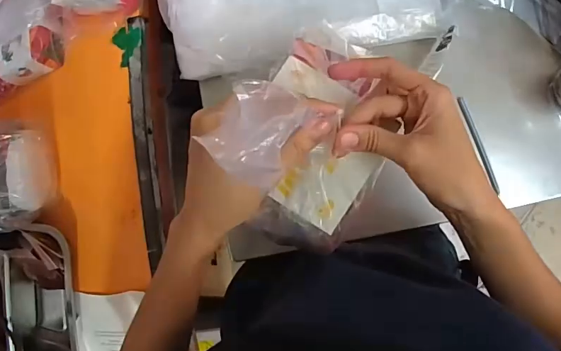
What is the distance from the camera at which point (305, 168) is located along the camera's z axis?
34.6 centimetres

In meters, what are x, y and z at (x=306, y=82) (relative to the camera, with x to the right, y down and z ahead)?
(0.020, -0.077, 0.354)

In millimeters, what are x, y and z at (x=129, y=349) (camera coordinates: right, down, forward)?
(-140, 153, 355)

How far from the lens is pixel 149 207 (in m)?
0.537

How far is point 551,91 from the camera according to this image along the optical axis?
1.557 ft

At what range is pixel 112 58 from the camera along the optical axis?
542 millimetres

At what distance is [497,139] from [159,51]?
0.481 metres

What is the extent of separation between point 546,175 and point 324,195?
336 mm

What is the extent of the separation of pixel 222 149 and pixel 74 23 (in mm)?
439

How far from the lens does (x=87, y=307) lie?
54.8 cm

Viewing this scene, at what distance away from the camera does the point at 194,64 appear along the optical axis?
0.503 meters

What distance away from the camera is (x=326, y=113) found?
305 millimetres

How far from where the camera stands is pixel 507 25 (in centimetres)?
51.7

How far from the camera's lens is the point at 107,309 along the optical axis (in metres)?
0.545

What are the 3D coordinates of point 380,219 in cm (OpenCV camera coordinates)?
(11.7, 5.1, 50.2)
